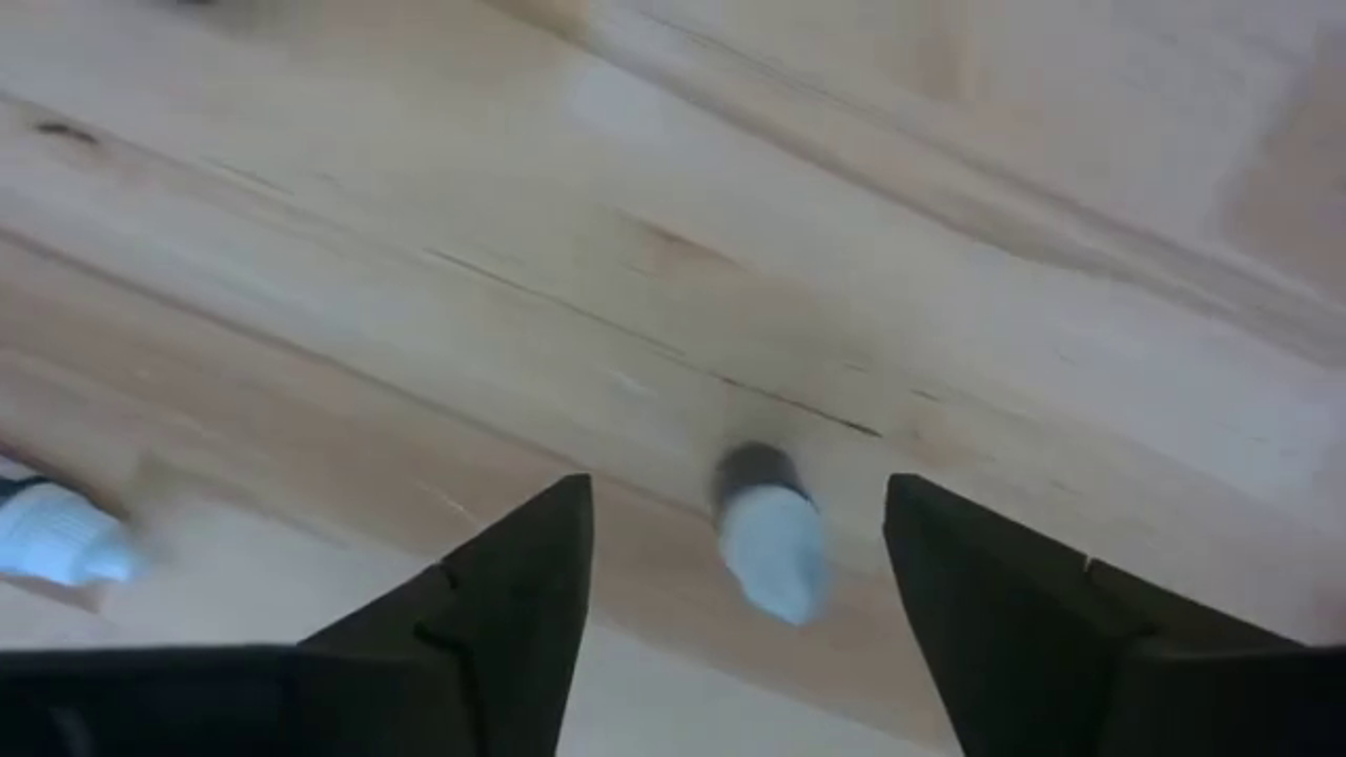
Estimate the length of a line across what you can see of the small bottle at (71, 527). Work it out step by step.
True size ~ 1.9 cm
Edges: (71, 490), (71, 585)
Size in pixels = 585 - 490 = 95 px
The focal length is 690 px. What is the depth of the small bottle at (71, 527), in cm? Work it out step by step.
Distance from the camera = focal length * true size / size in pixels = 690 * 1.9 / 95 = 13.8 cm
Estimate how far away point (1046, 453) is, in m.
0.149
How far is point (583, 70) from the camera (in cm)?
13.0
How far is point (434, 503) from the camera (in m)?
0.150
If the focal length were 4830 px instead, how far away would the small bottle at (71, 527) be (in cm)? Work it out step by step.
Distance from the camera = focal length * true size / size in pixels = 4830 * 1.9 / 95 = 96.6 cm
